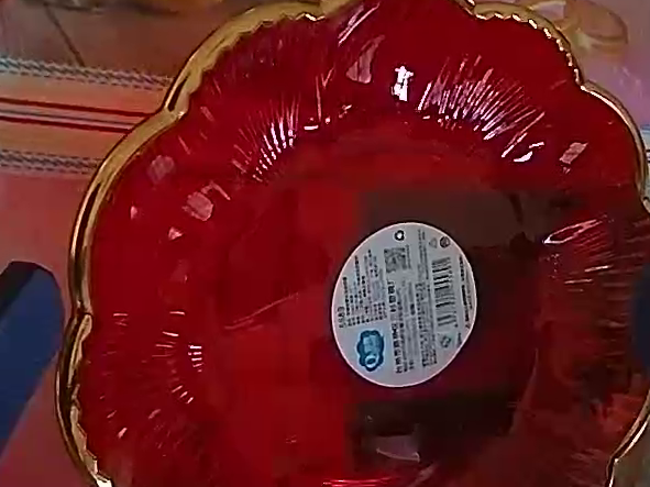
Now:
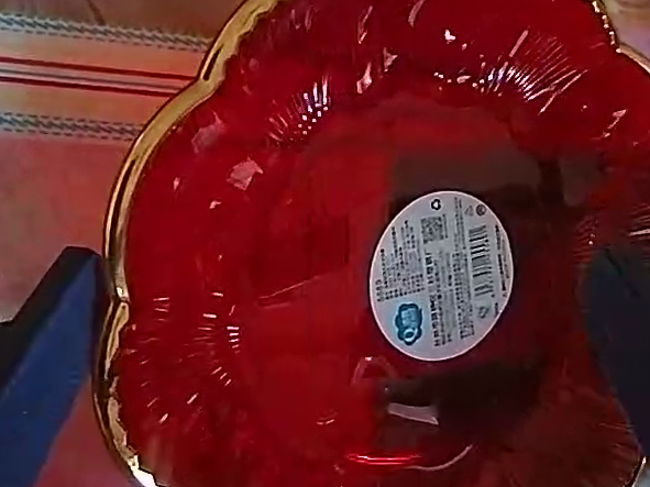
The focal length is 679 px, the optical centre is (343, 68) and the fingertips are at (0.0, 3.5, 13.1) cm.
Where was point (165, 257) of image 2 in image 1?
[126, 278]
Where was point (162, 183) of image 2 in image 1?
[122, 210]
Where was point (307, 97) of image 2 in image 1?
[272, 131]
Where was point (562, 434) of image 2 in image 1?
[524, 461]
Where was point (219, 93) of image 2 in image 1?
[180, 125]
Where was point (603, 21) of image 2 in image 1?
[567, 59]
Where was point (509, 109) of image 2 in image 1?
[473, 144]
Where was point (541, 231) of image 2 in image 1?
[506, 263]
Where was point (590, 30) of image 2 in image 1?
[553, 67]
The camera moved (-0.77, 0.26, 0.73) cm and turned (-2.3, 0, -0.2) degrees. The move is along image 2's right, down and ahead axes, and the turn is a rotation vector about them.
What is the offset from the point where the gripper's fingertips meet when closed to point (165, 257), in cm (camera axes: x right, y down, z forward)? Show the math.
In image 1: (126, 278)
Lens distortion: too large to triangulate
Depth ≈ 11.8 cm
Right of the camera ≈ -3.3 cm
Down from the camera ≈ 3.5 cm
From the fingertips = (right, down, depth) − fingertips = (-3.3, 3.5, 11.8) − (0.0, 3.5, 13.1) = (-3.3, 0.0, -1.3) cm
Between the fingers? maybe
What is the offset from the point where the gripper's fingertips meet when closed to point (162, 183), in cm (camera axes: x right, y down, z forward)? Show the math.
In image 1: (122, 210)
Lens distortion: too large to triangulate
Depth ≈ 11.3 cm
Right of the camera = (x − centre x) × depth / focal length = (162 − 343) × 11.3 / 679 = -3.0 cm
Down from the camera = (y − centre y) × depth / focal length = (183 − 68) × 11.3 / 679 = 1.9 cm
From the fingertips = (right, down, depth) − fingertips = (-3.0, 1.9, 11.3) − (0.0, 3.5, 13.1) = (-3.0, -1.6, -1.8) cm
Between the fingers? no
